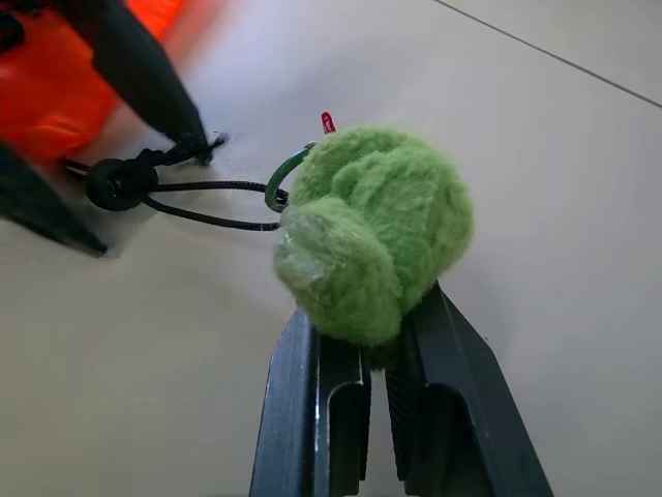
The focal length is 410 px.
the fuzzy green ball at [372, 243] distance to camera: 2.4 inches
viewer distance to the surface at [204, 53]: 8.1 inches
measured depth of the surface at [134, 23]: 5.2 inches
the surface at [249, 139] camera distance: 6.7 inches
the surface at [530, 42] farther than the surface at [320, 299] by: 6.8 inches
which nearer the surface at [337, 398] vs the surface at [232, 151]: the surface at [337, 398]
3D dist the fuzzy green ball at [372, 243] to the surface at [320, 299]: 0.5 inches
